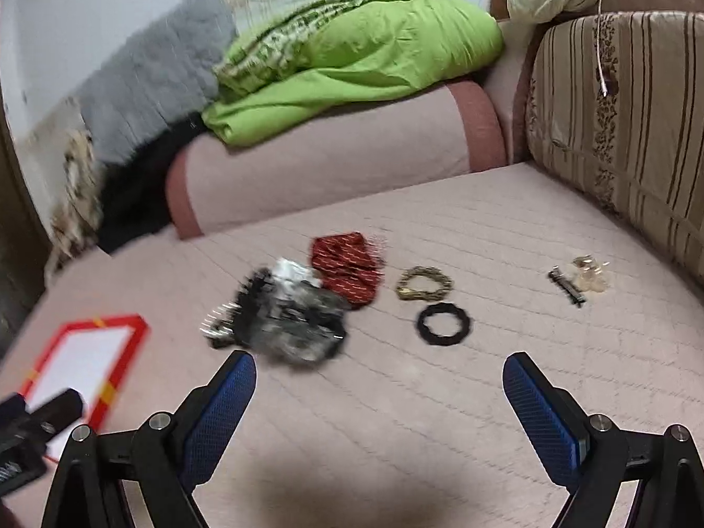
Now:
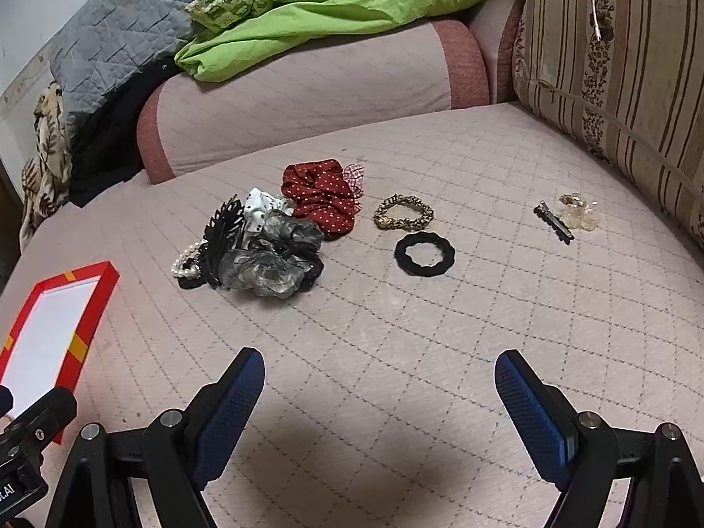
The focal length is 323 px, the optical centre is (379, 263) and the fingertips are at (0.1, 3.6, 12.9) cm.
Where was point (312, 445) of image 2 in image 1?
[332, 499]
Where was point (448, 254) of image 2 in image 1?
[465, 324]
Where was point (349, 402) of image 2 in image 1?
[369, 461]
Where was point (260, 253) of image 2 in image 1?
[289, 322]
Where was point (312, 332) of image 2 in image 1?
[337, 398]
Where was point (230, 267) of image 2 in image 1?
[259, 333]
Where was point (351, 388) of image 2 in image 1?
[371, 449]
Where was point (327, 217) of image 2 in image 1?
[351, 288]
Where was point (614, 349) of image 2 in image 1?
[621, 406]
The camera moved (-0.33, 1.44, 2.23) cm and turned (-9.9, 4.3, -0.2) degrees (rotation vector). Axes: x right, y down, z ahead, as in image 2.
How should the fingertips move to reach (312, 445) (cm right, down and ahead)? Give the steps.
Match in image 1: (332, 499)
Lens distortion: too large to triangulate
Depth: about 19.2 cm
Right of the camera: about -4.6 cm
Down from the camera: about 12.4 cm
From the fingertips = (right, down, depth) - fingertips = (-4.6, 12.4, 19.2) - (0.1, 3.6, 12.9) = (-4.7, 8.8, 6.3) cm
Would the fingertips close on that exact spot? no
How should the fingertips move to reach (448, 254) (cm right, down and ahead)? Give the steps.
Match in image 1: (465, 324)
Lens distortion: too large to triangulate
Depth: about 30.1 cm
Right of the camera: about 6.6 cm
Down from the camera: about -0.9 cm
From the fingertips = (right, down, depth) - fingertips = (6.6, -0.9, 30.1) - (0.1, 3.6, 12.9) = (6.5, -4.5, 17.2) cm
Would the fingertips close on that exact spot? no
